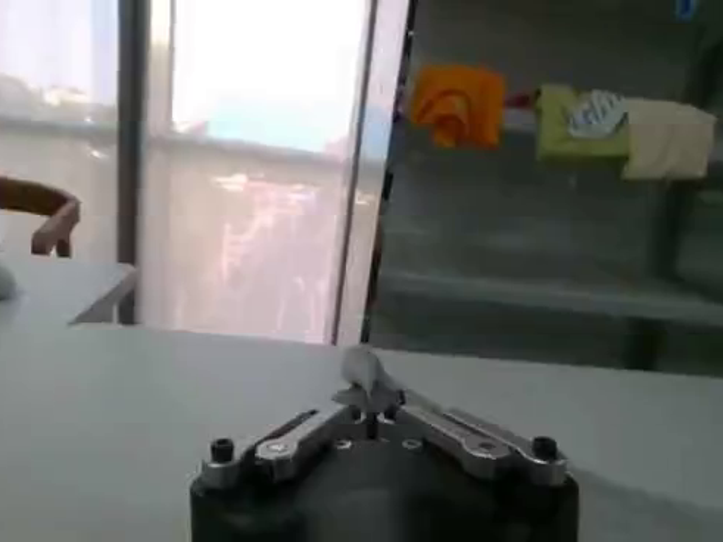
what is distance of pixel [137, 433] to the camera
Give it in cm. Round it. That's 31cm.
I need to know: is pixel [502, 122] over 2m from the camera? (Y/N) N.
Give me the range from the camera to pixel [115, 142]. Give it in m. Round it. Pixel [115, 142] sits about 1.49m away.
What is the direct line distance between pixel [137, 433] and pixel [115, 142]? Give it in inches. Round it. Approximately 56in.
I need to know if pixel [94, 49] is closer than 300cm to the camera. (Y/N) Y.
